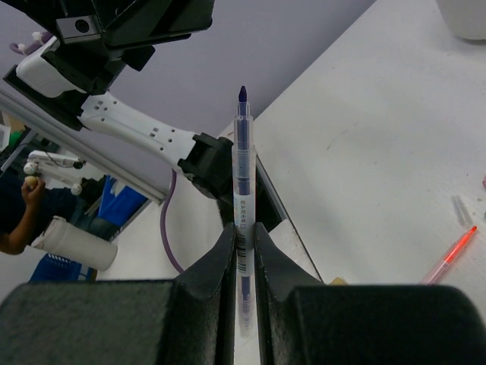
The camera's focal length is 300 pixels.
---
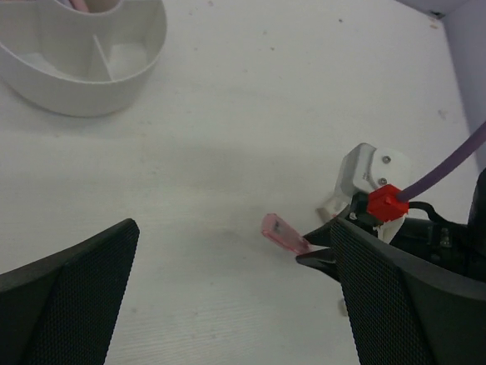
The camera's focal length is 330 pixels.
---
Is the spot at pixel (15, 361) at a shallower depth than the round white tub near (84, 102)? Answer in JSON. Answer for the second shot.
{"answer": true}
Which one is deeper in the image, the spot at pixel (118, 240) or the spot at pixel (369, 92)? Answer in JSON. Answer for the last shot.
{"answer": "spot at pixel (369, 92)"}
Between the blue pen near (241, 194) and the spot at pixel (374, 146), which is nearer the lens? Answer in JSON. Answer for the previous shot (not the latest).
{"answer": "blue pen near (241, 194)"}
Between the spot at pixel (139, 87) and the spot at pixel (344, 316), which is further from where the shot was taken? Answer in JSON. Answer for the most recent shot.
{"answer": "spot at pixel (344, 316)"}
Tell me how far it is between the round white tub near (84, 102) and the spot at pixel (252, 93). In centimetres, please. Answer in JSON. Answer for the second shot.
{"answer_cm": 22.9}
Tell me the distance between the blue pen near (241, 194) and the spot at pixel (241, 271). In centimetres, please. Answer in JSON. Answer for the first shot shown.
{"answer_cm": 3.8}
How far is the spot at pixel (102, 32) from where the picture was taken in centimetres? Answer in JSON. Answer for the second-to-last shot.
{"answer_cm": 14.4}
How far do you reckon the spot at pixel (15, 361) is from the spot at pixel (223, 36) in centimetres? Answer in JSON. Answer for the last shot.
{"answer_cm": 45.1}
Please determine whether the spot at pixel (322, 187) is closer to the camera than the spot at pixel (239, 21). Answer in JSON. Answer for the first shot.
{"answer": true}
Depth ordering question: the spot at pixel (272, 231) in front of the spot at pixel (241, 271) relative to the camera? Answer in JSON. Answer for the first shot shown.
{"answer": false}
